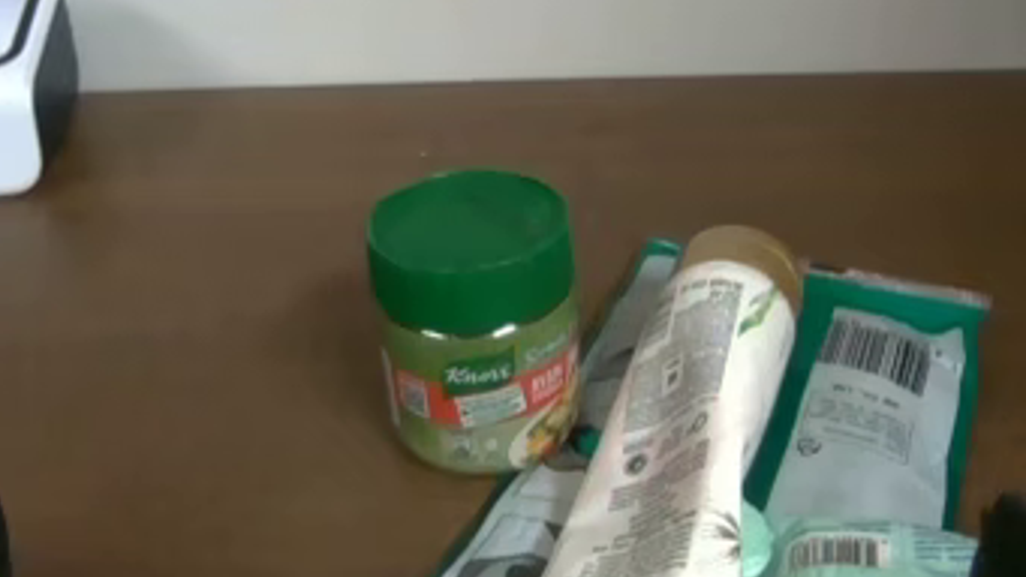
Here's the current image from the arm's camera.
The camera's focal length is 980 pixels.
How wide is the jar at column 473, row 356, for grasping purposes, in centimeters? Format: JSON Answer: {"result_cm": 6.2}
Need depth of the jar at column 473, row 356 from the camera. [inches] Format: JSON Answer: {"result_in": 11.7}
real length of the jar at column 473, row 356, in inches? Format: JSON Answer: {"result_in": 3.9}
